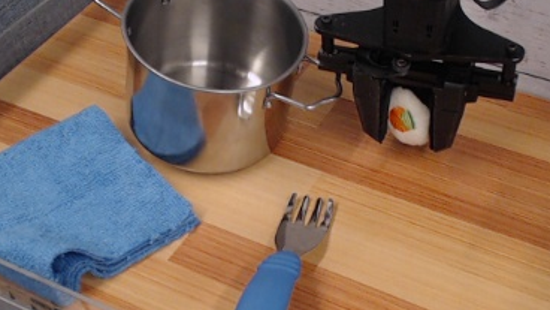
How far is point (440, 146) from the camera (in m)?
0.47
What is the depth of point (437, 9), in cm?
41.1
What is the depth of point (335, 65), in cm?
46.5
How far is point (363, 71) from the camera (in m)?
0.45
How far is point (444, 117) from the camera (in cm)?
45.6
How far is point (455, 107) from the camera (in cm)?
44.9
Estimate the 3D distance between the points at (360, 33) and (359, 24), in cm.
0.7
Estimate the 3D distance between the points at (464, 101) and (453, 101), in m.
0.005
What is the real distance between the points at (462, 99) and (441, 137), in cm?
3.1
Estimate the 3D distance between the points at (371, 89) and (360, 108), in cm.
1.7
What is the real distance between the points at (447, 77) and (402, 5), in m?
0.05
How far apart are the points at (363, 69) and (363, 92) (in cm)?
1.4
